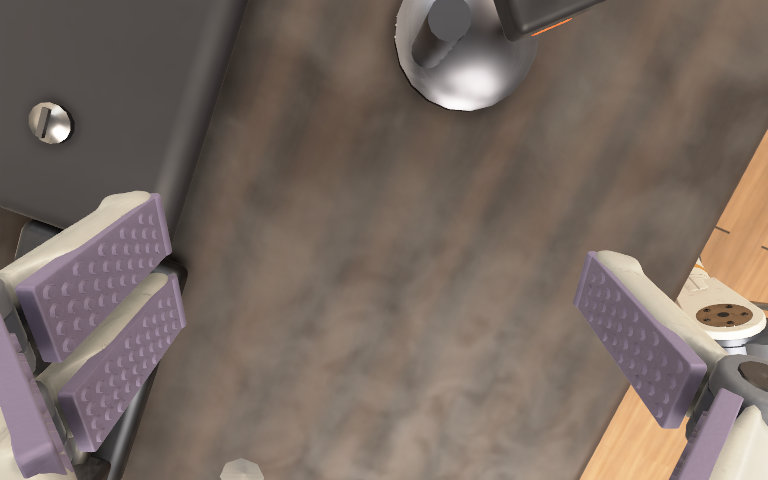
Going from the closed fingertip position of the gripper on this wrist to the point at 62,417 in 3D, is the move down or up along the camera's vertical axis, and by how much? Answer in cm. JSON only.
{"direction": "down", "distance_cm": 3.1}

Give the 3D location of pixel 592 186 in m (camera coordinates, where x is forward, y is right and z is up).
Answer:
(0.243, 0.114, 0.029)

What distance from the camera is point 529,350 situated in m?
0.261

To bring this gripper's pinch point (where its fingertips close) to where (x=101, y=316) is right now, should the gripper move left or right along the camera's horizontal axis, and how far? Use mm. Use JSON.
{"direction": "left", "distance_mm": 61}

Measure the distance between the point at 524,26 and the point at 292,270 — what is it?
0.162 metres

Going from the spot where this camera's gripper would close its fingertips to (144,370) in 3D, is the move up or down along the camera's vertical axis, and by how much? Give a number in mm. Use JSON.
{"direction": "down", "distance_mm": 26}

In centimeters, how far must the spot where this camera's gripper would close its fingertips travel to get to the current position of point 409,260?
11.5

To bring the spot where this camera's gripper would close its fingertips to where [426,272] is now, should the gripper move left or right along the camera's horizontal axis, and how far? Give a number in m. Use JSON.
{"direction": "right", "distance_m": 0.025}

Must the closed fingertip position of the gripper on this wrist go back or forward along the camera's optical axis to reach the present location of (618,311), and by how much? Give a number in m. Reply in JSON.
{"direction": "back", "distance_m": 0.022}

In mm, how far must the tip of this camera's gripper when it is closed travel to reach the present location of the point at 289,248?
120

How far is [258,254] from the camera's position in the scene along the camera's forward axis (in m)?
0.241

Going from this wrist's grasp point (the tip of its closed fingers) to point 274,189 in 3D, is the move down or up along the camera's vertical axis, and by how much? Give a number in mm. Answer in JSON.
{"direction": "up", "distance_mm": 36}

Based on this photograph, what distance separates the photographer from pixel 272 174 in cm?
23.3

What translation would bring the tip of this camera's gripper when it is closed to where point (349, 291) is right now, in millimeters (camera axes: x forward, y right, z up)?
(115, -18, -20)

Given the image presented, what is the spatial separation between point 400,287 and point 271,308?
0.073 metres

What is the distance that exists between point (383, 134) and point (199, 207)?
105 mm

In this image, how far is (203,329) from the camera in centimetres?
24.8

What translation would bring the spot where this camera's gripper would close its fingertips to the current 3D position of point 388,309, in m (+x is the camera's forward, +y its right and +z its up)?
(0.119, 0.004, -0.031)

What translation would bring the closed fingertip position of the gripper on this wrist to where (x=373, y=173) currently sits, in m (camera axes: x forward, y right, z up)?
(0.103, -0.004, 0.044)

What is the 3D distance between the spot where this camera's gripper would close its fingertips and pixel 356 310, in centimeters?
12.3
